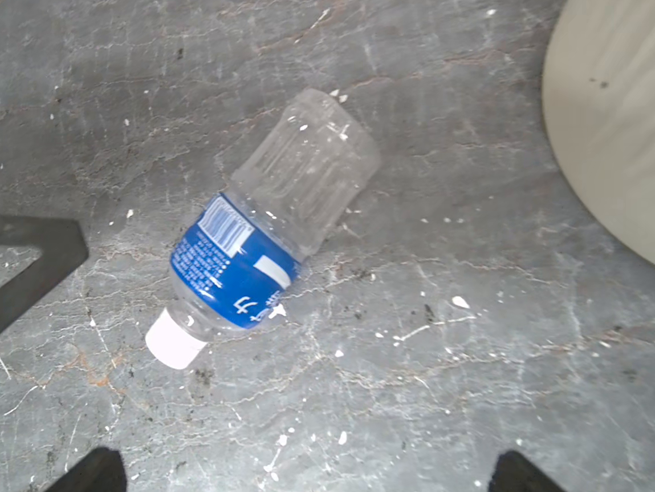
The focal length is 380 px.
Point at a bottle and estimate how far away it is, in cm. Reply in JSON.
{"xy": [249, 225], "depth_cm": 19.7}
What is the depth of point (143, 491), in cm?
24.7
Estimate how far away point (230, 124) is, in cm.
27.8
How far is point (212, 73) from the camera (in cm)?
28.8
